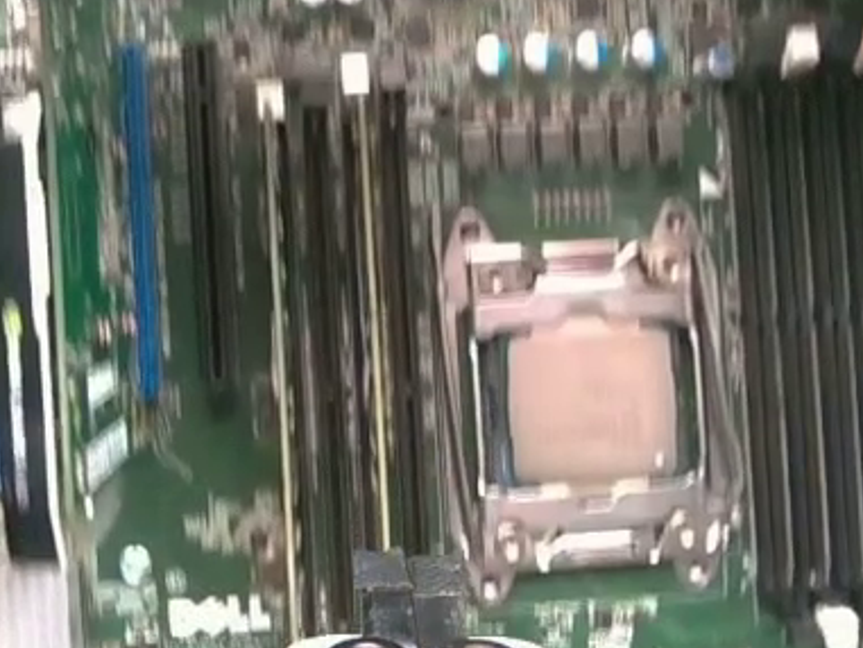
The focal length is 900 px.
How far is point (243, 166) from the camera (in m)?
0.237
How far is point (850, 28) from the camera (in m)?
0.227
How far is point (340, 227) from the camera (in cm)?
23.5
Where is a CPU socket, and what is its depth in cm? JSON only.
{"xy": [592, 447], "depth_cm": 23.3}
